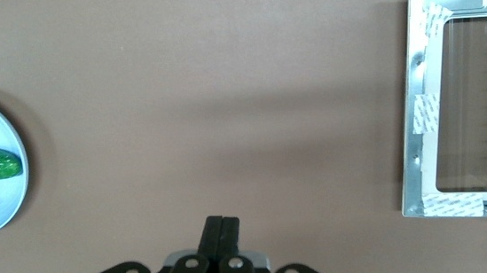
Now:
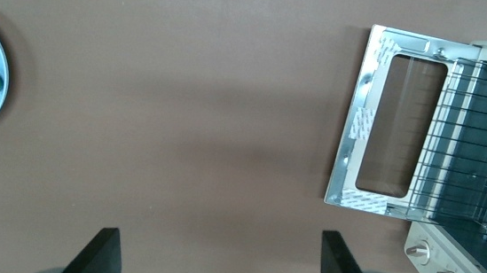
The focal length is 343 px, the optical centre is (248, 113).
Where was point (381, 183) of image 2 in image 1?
[467, 177]
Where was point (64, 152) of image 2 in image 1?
[100, 221]
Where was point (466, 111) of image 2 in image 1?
out of view
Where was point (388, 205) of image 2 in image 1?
[486, 203]
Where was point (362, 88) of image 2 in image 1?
[415, 71]
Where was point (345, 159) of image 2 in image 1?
[416, 160]
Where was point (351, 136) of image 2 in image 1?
[416, 131]
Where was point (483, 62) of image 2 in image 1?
out of view
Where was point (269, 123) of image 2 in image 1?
[314, 139]
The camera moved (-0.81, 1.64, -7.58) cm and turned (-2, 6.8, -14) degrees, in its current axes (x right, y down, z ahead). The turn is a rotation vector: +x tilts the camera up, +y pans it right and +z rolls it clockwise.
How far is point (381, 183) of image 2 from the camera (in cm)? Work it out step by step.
In image 1: (467, 177)
Lens distortion: small
Without the rotation = (467, 177) rotated by (2, -6.8, 14) degrees = (394, 204)
Shift in y = 204 - 183 = 21 px
Pixels from centre = 204 - 113 = 91 px
Depth = (focal length * move down - pixels from centre * move ahead) / shift = (343 * 1.64 - 91 * (-7.58)) / 21 = (562.52 - (-689.78)) / 21 = 1252.3 / 21 = 59.6 cm
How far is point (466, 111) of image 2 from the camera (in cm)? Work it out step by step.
In image 1: out of view, so can't triangulate
Estimated depth: about 51.8 cm
